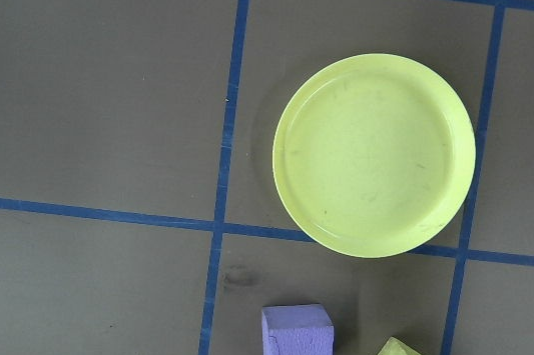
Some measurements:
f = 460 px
In this picture, how far from the camera is the yellow plate seen at (374, 147)?
Estimated at 437 millimeters.
Could you tell me the width of the yellow plate seen at (374, 147)?
I'd say 185 millimeters.
